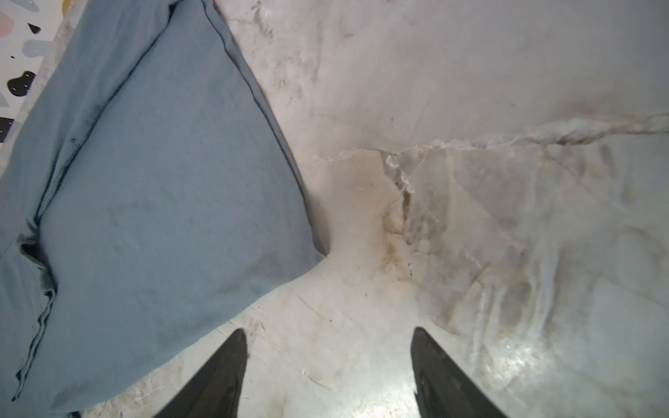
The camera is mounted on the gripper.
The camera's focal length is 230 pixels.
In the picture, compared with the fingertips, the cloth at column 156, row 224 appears higher.
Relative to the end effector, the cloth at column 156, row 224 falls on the left.
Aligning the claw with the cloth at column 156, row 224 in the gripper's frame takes 6.3 inches left and 1.0 inches down.
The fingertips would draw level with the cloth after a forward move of 5.1 inches.
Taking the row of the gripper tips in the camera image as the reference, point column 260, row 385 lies below it.
